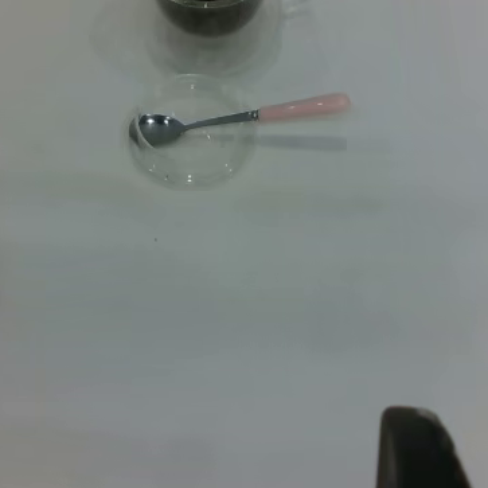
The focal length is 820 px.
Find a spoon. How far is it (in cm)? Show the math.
Position in the image: (159, 129)
Endpoints: (129, 132), (345, 109)
Size in the image = sqrt((345 - 129)**2 + (132 - 109)**2) = 217 px
Physical size ~ 14.9 cm
Depth = focal length * physical size / size in the image = 820 * 14.9 / 217 = 56.3 cm
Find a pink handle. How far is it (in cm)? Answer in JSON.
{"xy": [323, 105], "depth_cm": 52.4}
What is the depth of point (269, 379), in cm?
48.1
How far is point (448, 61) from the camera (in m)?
0.59
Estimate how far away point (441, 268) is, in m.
0.51
